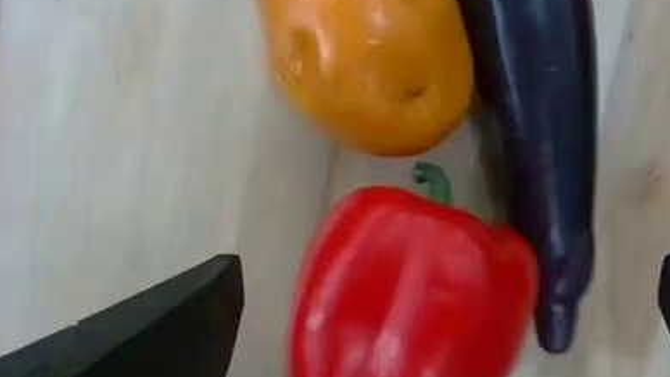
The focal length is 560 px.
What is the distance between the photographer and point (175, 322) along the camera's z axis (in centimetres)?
8.5

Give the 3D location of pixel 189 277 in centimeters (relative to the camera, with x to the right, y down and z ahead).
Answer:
(-2.4, 1.5, 9.8)

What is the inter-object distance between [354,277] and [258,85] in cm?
10.3

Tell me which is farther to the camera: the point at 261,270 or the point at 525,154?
the point at 261,270

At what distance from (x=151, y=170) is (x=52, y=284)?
2.57 inches

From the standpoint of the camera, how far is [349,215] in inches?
6.46

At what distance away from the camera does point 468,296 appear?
0.14 meters

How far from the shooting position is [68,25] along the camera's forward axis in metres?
0.23

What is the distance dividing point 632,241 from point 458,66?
104mm

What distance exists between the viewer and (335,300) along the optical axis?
15.1 centimetres

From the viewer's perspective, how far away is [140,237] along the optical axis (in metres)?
0.24

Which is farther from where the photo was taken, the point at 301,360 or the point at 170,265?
the point at 170,265

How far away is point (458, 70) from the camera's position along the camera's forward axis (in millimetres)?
175

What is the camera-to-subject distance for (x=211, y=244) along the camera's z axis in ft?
0.77

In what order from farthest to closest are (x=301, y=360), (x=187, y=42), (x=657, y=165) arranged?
(x=187, y=42) → (x=657, y=165) → (x=301, y=360)

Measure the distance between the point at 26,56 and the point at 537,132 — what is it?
0.20 m

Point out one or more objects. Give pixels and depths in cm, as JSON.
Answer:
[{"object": "purple eggplant", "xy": [529, 73], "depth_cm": 17.2}, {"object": "orange potato", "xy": [360, 14], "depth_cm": 16.0}, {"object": "red pepper", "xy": [408, 320], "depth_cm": 14.6}]

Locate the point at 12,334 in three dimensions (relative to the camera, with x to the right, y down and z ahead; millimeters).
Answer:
(-134, 61, 254)
